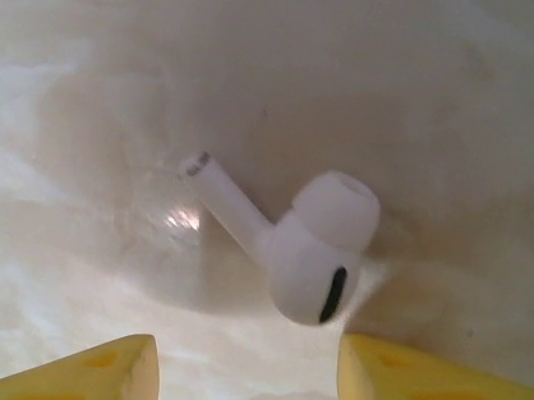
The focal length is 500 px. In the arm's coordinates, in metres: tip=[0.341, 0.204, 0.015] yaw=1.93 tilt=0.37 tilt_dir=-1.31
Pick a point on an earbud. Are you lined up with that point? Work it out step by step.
Earbud: pixel (309, 253)
Spot straight below the gripper: (259, 337)
Gap right in the image ≈ 0.010 m
Gap up in the image ≈ 0.025 m
Image right, in the arm's axes = (cos(yaw), sin(yaw)) = (cos(1.93), sin(1.93)) = (-0.352, 0.936)
Image up, in the arm's axes = (-sin(yaw), cos(yaw)) = (-0.936, -0.352)
Move = gap right * image right + gap up * image up = 0.010 * (-0.352, 0.936) + 0.025 * (-0.936, -0.352) = (-0.027, 0.001) m
Target = tip + move = (0.341, 0.204) + (-0.027, 0.001) = (0.314, 0.205) m
Distance to move = sqrt((-0.027)^2 + 0.001^2) = 0.027 m
Lined up (within 0.02 m)? 0.027 >= 0.02, so no
